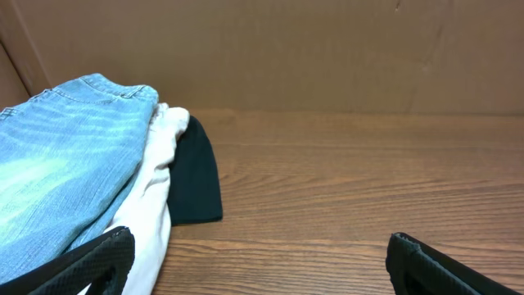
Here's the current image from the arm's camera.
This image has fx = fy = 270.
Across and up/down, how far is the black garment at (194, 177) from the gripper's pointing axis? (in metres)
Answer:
The gripper should go 0.095m to the left and 0.125m down.
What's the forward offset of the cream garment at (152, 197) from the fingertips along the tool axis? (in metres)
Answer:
Looks like 0.171m.
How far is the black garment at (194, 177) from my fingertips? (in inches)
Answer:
Around 11.3in to the black garment at (194, 177).
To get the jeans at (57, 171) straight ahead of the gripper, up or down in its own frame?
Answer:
To aim directly at the jeans at (57, 171), the end effector must shift, in its own frame, down.
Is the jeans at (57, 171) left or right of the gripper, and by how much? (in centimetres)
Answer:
24.1cm to the left, roughly.
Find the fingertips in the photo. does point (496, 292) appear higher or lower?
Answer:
In the photo, point (496, 292) appears lower than the fingertips.
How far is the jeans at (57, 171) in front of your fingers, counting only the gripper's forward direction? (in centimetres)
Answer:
19.4cm forward.
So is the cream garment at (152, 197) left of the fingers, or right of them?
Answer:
I'd say left.
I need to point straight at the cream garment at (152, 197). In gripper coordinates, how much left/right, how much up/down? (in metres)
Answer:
In the gripper's frame, pointing the fingers straight at the cream garment at (152, 197) calls for a shift of 0.123m to the left and 0.107m down.
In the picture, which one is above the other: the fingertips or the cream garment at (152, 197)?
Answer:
The cream garment at (152, 197) appears above the fingertips in the picture.
